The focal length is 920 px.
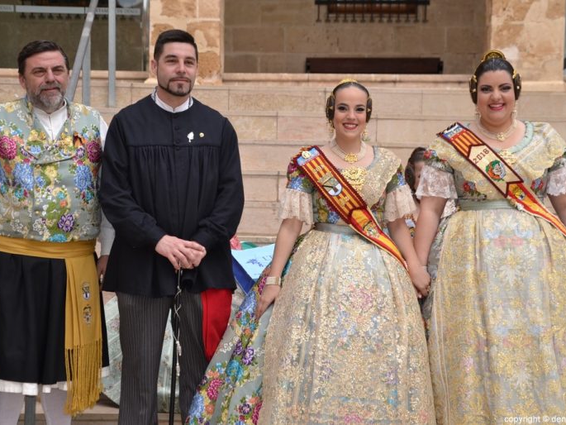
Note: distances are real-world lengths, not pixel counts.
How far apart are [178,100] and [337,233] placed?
2.61ft

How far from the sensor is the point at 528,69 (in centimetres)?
768

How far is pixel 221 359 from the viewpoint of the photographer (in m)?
3.54

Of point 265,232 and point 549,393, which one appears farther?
point 265,232

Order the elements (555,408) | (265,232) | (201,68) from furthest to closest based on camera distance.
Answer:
1. (201,68)
2. (265,232)
3. (555,408)

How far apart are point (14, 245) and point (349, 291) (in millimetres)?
1276

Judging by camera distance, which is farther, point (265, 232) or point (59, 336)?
point (265, 232)

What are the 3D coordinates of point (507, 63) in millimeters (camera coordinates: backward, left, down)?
(-3546, -866, -575)

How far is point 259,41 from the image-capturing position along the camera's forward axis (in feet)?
34.7

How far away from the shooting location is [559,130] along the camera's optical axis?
662cm

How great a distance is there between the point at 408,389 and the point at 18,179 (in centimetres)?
163

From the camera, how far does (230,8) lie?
10.7 metres

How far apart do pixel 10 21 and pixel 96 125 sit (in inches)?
287

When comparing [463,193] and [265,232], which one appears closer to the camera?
[463,193]

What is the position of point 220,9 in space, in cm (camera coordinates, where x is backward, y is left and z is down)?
(-785, 54, -173)

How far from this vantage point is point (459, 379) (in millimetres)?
3358

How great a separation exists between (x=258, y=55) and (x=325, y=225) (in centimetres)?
724

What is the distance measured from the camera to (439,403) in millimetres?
3413

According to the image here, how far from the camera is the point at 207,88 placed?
23.8ft

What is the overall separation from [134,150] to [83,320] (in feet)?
2.30

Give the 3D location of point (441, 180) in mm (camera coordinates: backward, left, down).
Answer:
(-3579, -617, -124)

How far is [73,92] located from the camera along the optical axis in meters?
5.35

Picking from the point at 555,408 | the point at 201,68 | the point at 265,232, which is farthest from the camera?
the point at 201,68
